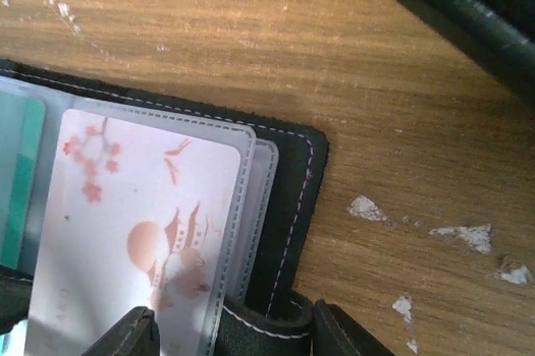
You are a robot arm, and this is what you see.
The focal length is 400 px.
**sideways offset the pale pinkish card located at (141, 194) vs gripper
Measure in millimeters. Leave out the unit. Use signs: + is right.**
-24

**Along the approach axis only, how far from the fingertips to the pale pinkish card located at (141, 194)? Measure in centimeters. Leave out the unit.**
1.7

